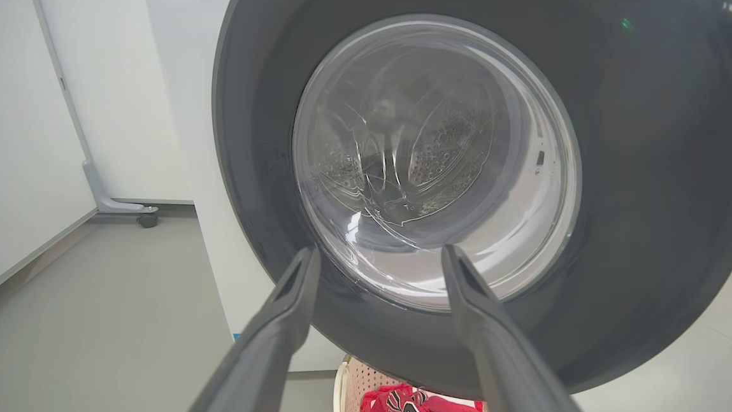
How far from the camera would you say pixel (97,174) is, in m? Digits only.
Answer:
0.958
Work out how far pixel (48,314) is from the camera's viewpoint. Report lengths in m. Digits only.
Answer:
0.639
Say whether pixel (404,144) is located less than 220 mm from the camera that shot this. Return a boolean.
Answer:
false
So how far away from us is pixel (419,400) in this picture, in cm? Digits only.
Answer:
38.2
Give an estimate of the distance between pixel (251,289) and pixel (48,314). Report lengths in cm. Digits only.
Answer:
54.5
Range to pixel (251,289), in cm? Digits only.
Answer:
46.9
